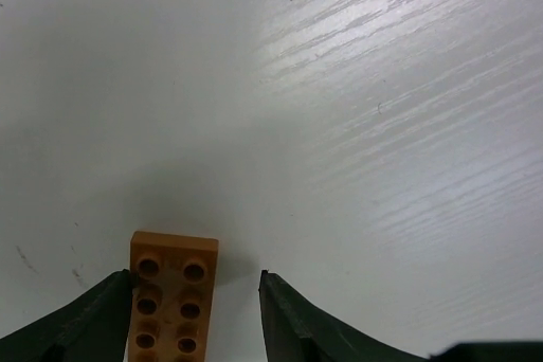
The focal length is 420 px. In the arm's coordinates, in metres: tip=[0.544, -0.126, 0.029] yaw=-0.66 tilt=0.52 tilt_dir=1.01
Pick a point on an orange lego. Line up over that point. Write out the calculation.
Orange lego: at (174, 266)
Where the gripper would land: (193, 280)
Error right in the picture ≈ -0.007 m
Error up in the picture ≈ 0.004 m
Picture right, in the arm's axes = (cos(yaw), sin(yaw)) = (cos(-0.66), sin(-0.66)) = (0.790, -0.613)
Picture up, in the arm's axes = (-sin(yaw), cos(yaw)) = (0.613, 0.790)
Move = error right · picture right + error up · picture up = -0.007 · (0.790, -0.613) + 0.004 · (0.613, 0.790) = (-0.003, 0.007) m
New position = tip + move = (0.544, -0.126) + (-0.003, 0.007) = (0.541, -0.119) m
Distance to move = √((-0.003)² + 0.007²) = 0.008 m
Lined up before the move (within 0.02 m)? 0.008 < 0.02, so yes
